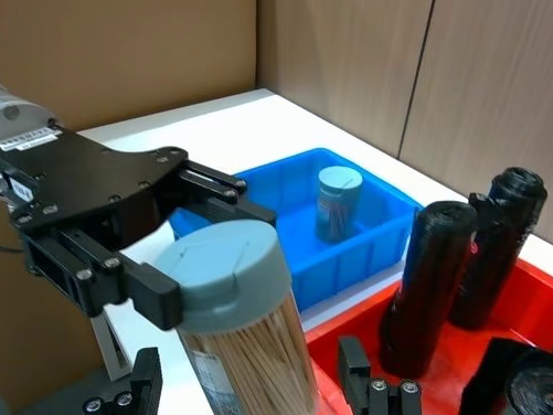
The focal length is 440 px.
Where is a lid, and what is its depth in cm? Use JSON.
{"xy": [230, 270], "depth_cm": 14.3}
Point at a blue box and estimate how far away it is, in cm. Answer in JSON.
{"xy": [283, 185], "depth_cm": 55.5}
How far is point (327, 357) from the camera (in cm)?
34.8
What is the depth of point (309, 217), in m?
0.565
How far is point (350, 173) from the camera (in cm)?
48.9
